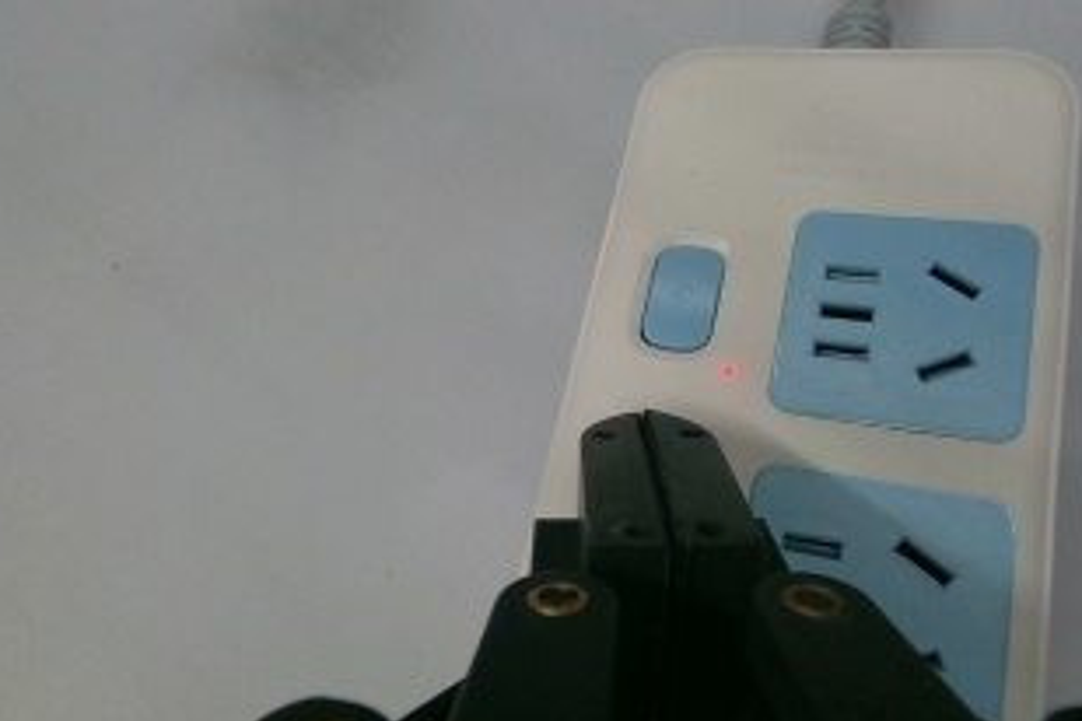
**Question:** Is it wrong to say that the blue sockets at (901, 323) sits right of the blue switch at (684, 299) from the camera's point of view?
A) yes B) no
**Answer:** B

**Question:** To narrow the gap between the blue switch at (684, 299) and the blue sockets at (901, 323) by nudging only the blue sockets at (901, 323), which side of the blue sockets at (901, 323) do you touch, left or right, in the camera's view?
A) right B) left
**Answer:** A

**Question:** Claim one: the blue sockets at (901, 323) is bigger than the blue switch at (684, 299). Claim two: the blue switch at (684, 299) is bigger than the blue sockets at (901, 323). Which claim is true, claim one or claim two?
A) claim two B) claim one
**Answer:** B

